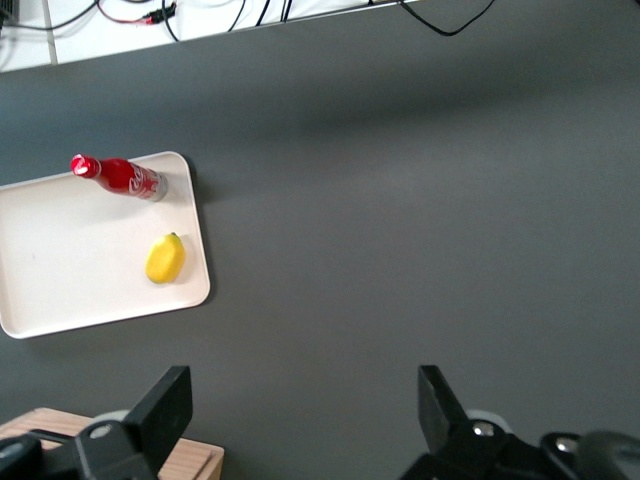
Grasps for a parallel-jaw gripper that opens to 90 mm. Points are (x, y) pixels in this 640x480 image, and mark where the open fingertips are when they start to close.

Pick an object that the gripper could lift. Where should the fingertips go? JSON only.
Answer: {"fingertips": [[144, 254], [194, 261]]}

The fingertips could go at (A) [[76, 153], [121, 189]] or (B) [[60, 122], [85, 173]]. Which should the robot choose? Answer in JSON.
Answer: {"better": "A", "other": "finger_hits_object"}

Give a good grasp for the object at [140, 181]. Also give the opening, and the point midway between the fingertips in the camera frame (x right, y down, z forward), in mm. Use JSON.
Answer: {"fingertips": [[89, 144], [112, 196]], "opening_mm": 78, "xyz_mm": [-301, -94, 515]}

